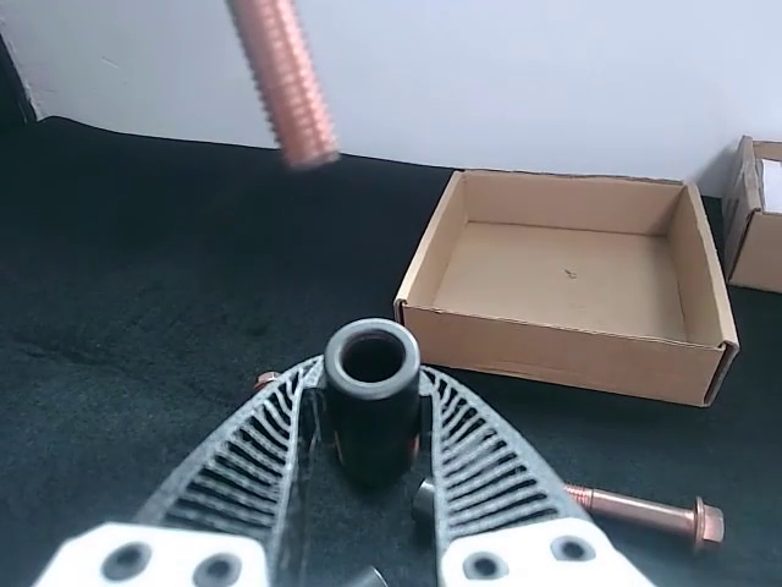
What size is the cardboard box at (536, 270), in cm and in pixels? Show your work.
Physical size ~ 15.3 cm
Edge pixels: (417, 252), (728, 300)
Size in pixels = sqrt((728 - 417)**2 + (300 - 252)**2) = 315 px
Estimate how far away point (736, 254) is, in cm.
32.1
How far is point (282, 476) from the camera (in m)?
0.094
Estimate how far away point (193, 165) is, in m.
0.533
